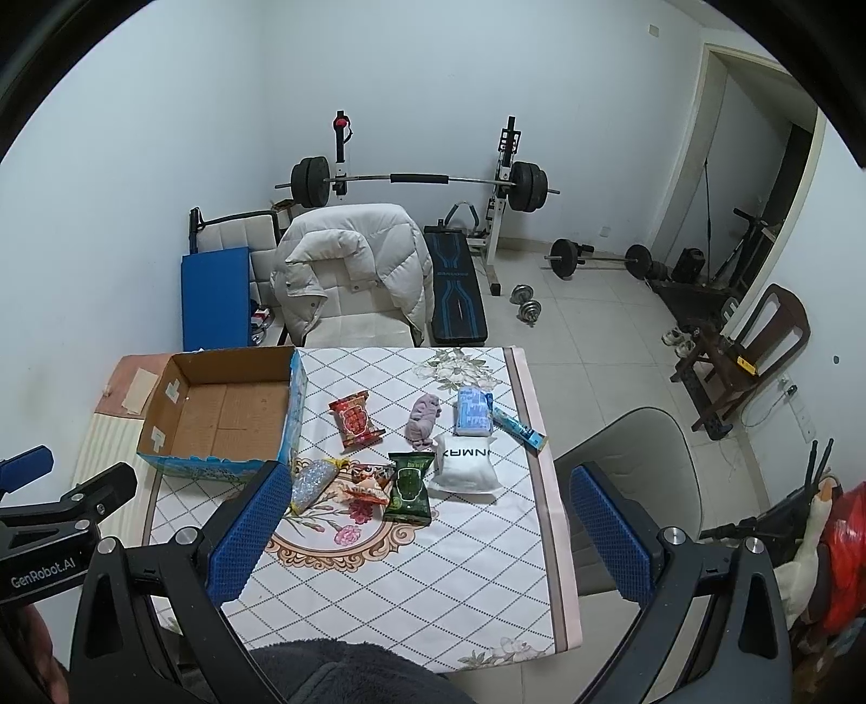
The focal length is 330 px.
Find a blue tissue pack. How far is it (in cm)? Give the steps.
Position in the image: (472, 412)
Endpoints: (453, 411), (492, 412)
Apparent size = sqrt((492 - 453)**2 + (412 - 411)**2) = 39 px
Actual size ~ 7.5 cm
Distance from the camera = focal length * actual size / apparent size = 330 * 7.5 / 39 = 63.5 cm
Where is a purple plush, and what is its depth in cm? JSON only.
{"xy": [422, 420], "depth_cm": 62.8}
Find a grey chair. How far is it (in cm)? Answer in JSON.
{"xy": [634, 466], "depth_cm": 60.2}
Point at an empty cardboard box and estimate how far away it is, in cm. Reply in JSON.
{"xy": [222, 412], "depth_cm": 63.8}
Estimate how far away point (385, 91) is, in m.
1.487
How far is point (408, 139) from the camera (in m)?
1.753
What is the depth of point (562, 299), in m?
2.131
